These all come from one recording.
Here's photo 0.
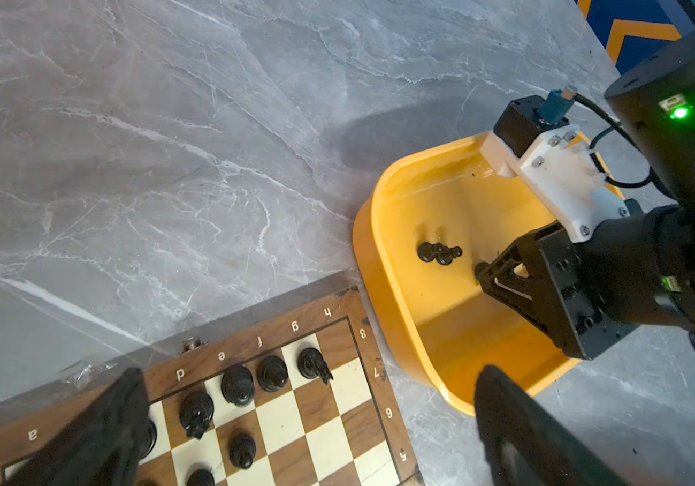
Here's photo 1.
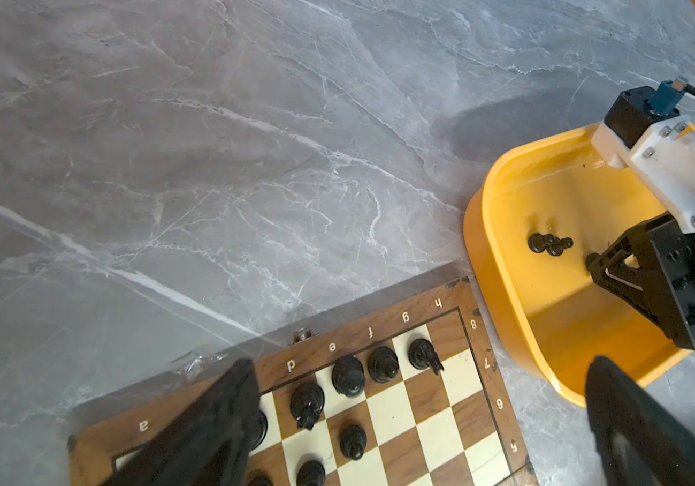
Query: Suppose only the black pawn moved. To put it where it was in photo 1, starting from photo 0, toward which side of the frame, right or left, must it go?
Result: right
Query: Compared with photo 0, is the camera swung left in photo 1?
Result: yes
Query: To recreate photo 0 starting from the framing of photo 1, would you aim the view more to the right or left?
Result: right
